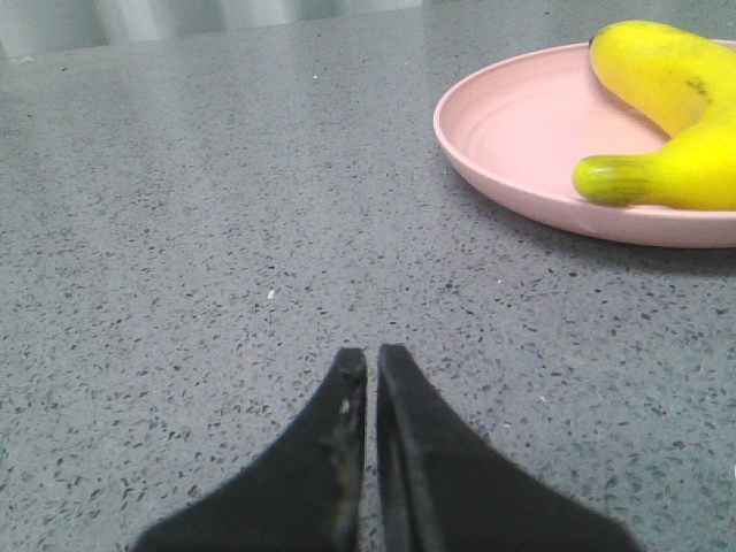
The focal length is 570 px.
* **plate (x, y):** [518, 138]
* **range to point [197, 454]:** 164 mm
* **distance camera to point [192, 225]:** 275 mm
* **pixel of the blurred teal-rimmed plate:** can't see any blurred teal-rimmed plate
